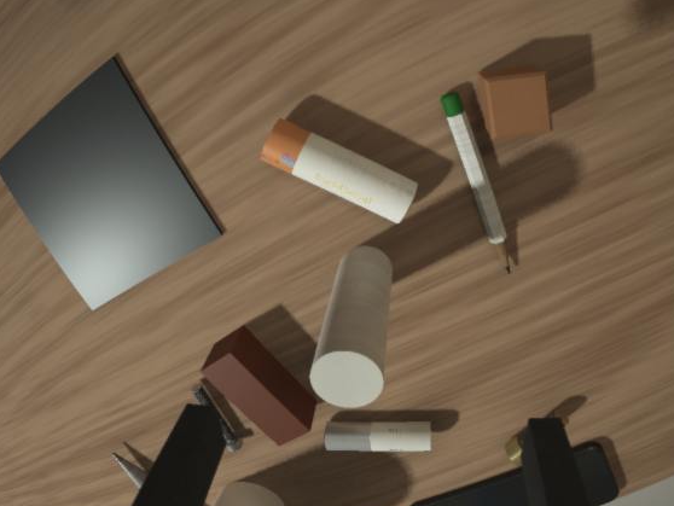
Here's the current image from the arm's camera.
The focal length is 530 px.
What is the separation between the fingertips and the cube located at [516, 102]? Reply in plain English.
Distance from the fingertips to the cube located at [516, 102]: 14.6 cm.

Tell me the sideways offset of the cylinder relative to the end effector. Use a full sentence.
To be in line with the cylinder, the fingertips should slide 1.3 cm left.

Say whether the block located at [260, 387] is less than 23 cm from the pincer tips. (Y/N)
Y.

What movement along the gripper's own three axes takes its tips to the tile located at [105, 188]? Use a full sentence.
The gripper-frame move from the fingertips to the tile located at [105, 188] is 15.5 cm left, 2.0 cm up and 14.5 cm forward.

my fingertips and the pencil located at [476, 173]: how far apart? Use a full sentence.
The gap between the jaw tips and the pencil located at [476, 173] is about 14.8 cm.

